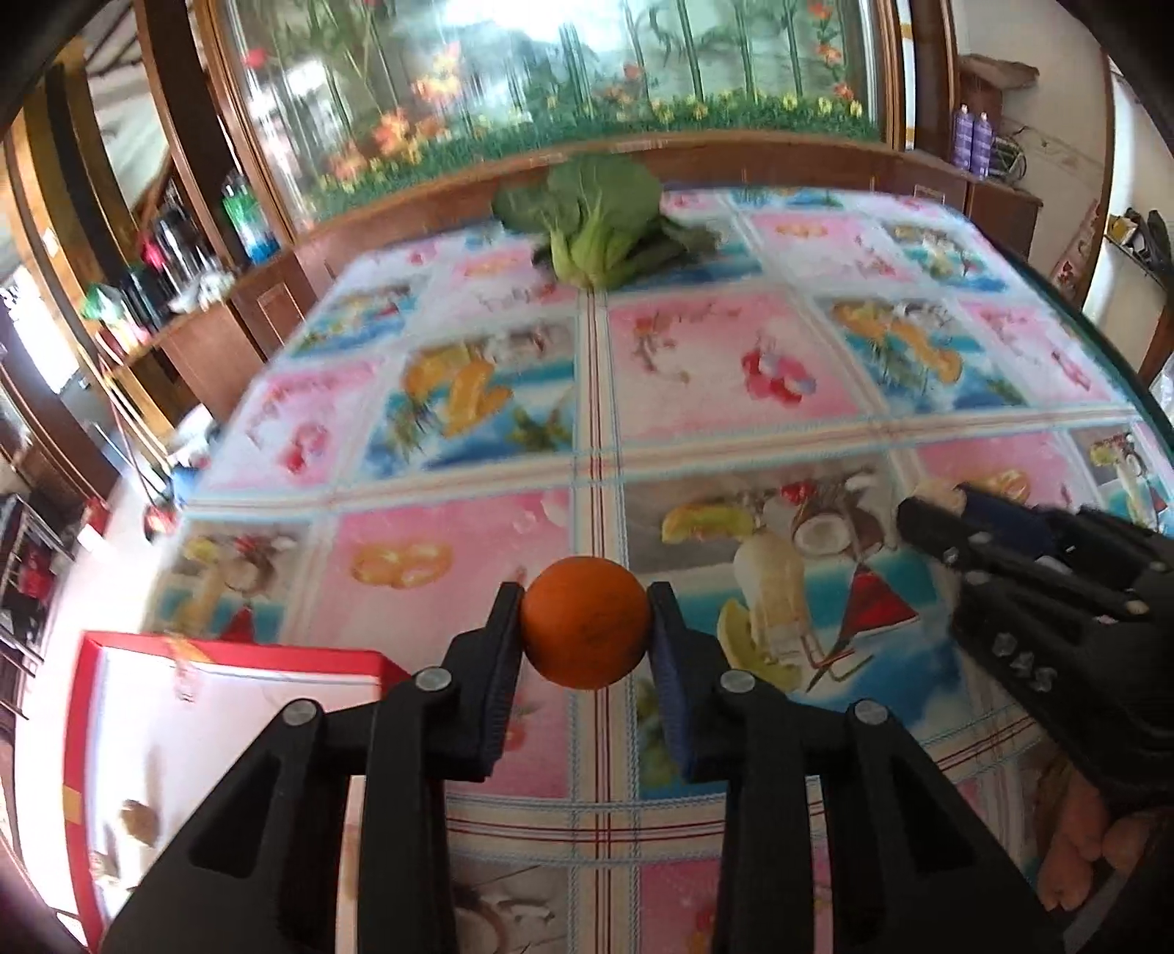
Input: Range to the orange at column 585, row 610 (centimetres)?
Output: 9.7 centimetres or so.
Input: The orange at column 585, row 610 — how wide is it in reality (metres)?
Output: Somewhere near 0.030 metres.
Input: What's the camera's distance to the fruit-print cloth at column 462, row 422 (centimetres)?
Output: I'd estimate 23.7 centimetres.
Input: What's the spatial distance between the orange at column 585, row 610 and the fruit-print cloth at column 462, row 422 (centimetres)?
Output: Roughly 16.5 centimetres.
